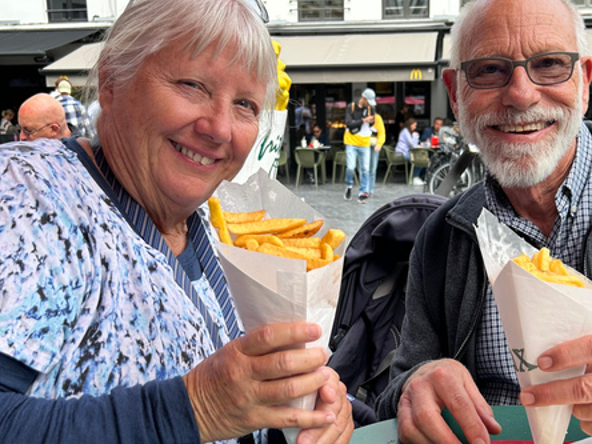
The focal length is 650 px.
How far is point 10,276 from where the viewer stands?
1220 mm

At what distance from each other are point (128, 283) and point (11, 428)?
366 mm

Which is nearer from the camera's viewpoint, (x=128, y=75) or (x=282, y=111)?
(x=128, y=75)

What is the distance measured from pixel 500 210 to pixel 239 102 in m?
1.03

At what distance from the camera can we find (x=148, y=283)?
4.65ft

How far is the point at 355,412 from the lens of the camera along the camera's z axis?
2208mm

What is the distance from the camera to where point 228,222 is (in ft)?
4.89

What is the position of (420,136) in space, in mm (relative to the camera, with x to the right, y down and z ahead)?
(3533, -2409, 18319)

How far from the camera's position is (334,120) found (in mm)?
20112

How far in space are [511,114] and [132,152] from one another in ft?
3.90

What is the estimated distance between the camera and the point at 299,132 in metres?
20.0

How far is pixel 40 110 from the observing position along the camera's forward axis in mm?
6720

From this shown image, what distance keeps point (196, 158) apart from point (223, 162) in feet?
0.24

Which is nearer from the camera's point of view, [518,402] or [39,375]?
[39,375]

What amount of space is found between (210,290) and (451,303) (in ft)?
2.84

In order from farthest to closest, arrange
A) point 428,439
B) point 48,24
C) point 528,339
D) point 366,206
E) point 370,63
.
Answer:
point 48,24, point 370,63, point 366,206, point 428,439, point 528,339

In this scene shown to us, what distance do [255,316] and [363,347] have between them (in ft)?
6.16

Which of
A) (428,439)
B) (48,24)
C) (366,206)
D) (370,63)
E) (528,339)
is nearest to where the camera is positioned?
(528,339)

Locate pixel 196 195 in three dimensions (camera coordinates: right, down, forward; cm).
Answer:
(-23, -6, 160)

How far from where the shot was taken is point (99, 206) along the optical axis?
142cm

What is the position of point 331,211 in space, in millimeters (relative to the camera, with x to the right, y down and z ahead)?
(646, -188, 11734)

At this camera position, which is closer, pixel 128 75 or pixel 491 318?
pixel 128 75

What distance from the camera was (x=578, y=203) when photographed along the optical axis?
1.97 metres
